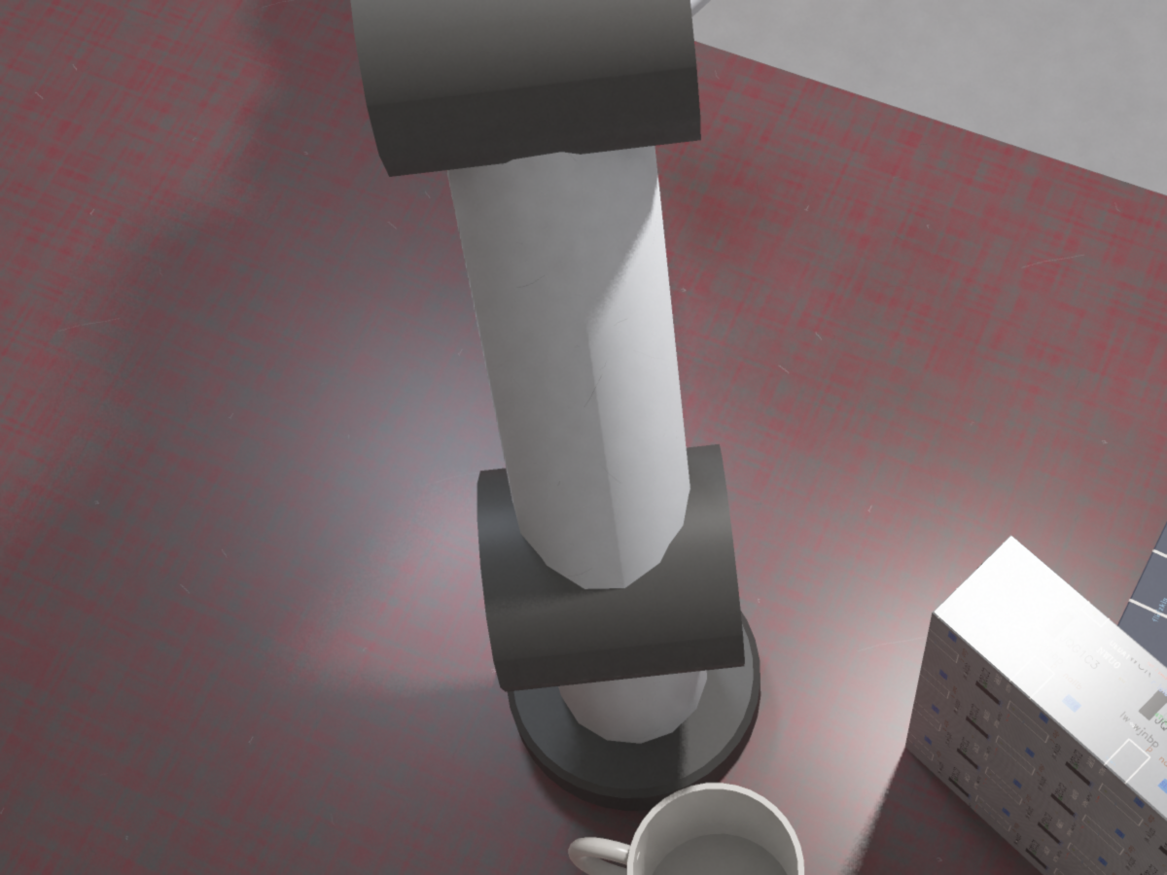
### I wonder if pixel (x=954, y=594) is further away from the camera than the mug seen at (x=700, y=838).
No

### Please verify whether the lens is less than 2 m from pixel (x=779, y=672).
Yes

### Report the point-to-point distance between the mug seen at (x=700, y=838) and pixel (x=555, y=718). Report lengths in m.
Around 0.104 m

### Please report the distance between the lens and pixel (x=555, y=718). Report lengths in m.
Around 1.131 m

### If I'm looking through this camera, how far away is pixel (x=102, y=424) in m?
Around 1.275 m

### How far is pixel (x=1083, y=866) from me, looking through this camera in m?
Around 1.038 m

